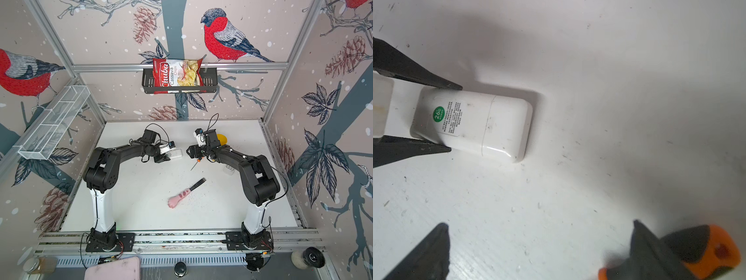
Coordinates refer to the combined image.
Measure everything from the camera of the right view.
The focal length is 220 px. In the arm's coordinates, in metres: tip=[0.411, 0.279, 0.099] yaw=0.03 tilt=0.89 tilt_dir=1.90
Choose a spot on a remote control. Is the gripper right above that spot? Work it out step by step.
Remote control: at (479, 121)
Where the gripper would land: (576, 218)
Gap right in the image ≈ -0.081 m
Gap up in the image ≈ 0.075 m
Image right, in the arm's axes = (cos(yaw), sin(yaw)) = (cos(0.03), sin(0.03)) = (1.000, 0.030)
Image up, in the arm's axes = (-sin(yaw), cos(yaw)) = (-0.030, 1.000)
Move = gap right × image right + gap up × image up = -0.081 × (1.000, 0.030) + 0.075 × (-0.030, 1.000) = (-0.083, 0.073) m
New position = tip + move = (0.411, 0.279) + (-0.083, 0.073) = (0.328, 0.352) m
Length of the move = √((-0.083)² + 0.073²) = 0.111 m
Lined up (within 0.02 m)? 0.111 ≥ 0.02, so no
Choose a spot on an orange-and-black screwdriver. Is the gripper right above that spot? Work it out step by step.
Orange-and-black screwdriver: at (703, 250)
Where the gripper would land: (576, 218)
Gap right in the image ≈ 0.075 m
Gap up in the image ≈ -0.012 m
Image right, in the arm's axes = (cos(yaw), sin(yaw)) = (cos(0.03), sin(0.03)) = (1.000, 0.030)
Image up, in the arm's axes = (-sin(yaw), cos(yaw)) = (-0.030, 1.000)
Move = gap right × image right + gap up × image up = 0.075 × (1.000, 0.030) + (-0.012) × (-0.030, 1.000) = (0.075, -0.010) m
New position = tip + move = (0.411, 0.279) + (0.075, -0.010) = (0.486, 0.269) m
Length of the move = √(0.075² + (-0.010)²) = 0.076 m
Lined up (within 0.02 m)? 0.076 ≥ 0.02, so no
